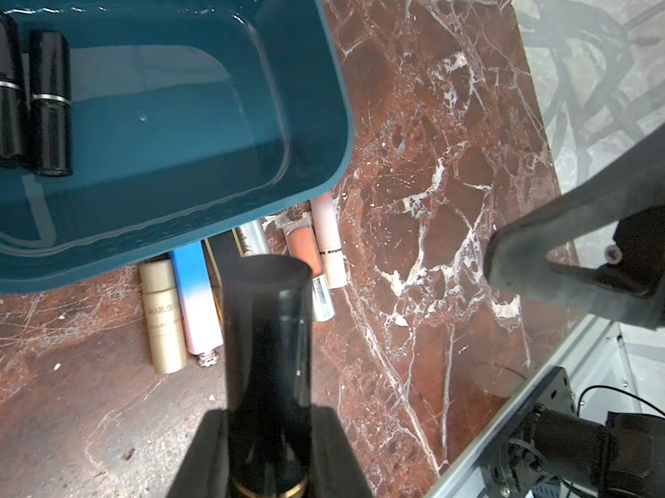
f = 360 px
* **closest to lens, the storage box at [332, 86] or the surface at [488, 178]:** storage box at [332, 86]
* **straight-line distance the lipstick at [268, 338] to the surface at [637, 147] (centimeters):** 12.5
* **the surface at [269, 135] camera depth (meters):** 0.281
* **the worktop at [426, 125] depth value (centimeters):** 41.7
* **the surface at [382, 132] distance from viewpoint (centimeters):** 37.1
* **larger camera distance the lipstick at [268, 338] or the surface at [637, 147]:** surface at [637, 147]
